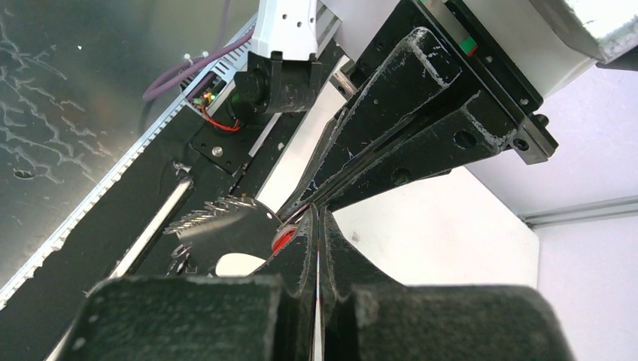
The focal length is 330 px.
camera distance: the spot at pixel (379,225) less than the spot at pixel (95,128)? no
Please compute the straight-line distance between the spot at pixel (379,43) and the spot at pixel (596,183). about 32.7in
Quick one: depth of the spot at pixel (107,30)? about 16.0in
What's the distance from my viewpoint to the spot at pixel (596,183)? about 28.1in
